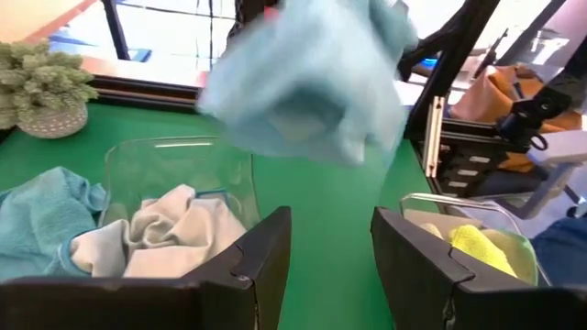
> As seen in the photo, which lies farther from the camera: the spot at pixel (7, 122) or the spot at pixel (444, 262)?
spot at pixel (7, 122)
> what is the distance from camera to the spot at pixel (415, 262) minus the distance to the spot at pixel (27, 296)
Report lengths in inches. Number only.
1.3
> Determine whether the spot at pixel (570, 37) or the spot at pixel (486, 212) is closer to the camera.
spot at pixel (486, 212)
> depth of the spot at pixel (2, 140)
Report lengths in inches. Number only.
17.9
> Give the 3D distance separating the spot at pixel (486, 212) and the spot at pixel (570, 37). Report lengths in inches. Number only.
109.9
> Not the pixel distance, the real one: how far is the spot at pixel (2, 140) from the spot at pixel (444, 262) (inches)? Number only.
24.6
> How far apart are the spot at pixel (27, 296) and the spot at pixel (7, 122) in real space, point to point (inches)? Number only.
20.7
